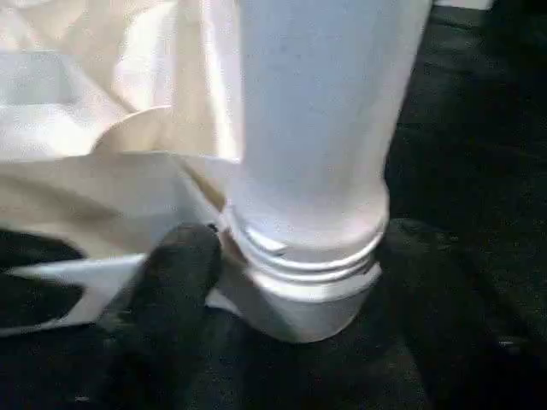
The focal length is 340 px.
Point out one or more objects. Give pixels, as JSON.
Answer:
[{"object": "corner socket", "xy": [299, 299]}]

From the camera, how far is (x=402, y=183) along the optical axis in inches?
8.52
